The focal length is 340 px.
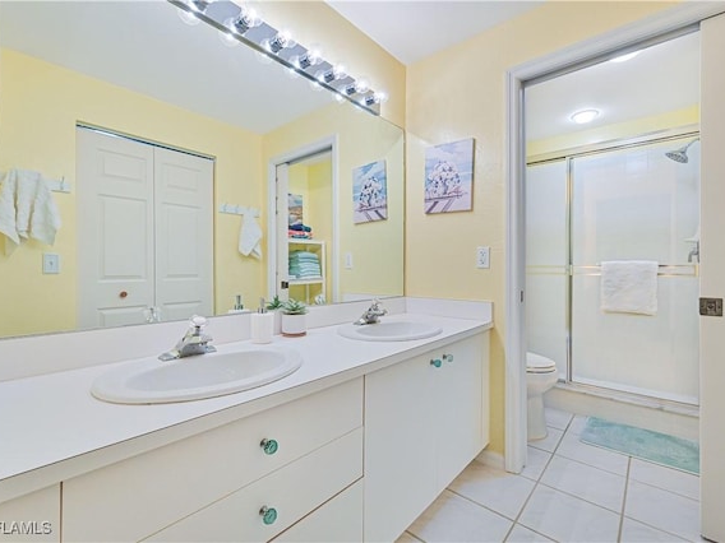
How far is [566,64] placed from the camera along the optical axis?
5.07 ft

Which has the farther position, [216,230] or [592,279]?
[592,279]

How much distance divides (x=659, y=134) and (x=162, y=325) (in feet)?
10.6

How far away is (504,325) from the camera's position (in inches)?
66.6

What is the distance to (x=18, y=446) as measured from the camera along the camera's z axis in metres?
0.55

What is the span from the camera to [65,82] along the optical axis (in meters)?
0.97

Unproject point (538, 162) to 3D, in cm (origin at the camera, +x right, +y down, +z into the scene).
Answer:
(154, -96, 297)

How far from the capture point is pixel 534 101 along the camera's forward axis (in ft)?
7.66

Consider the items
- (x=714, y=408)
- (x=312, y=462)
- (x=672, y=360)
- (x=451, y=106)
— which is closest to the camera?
(x=312, y=462)

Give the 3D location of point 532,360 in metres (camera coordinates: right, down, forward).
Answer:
(1.12, 0.58, 2.22)

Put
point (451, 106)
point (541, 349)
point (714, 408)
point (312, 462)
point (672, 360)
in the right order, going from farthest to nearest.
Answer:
point (541, 349)
point (672, 360)
point (451, 106)
point (714, 408)
point (312, 462)

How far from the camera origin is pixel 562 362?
2759 mm

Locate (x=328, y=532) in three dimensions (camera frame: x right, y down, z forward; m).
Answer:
(-0.09, 0.69, 0.91)

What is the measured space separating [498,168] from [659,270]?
5.44ft

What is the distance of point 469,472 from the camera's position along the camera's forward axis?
1.70 m

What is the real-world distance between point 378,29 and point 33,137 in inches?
62.7

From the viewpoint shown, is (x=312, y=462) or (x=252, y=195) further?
(x=252, y=195)

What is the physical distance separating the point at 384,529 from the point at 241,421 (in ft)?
2.34

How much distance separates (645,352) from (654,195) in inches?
44.7

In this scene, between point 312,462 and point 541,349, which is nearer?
point 312,462

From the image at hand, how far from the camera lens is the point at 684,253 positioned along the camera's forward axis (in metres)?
2.30

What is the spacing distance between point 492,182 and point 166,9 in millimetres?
1499

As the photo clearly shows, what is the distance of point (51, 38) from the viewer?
95 centimetres
